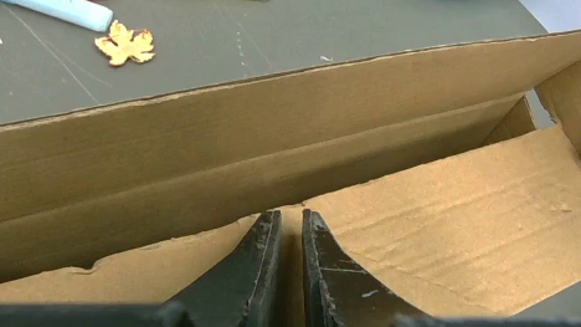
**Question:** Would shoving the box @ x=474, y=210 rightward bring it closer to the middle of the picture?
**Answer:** No

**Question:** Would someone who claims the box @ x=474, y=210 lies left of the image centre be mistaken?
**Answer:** Yes

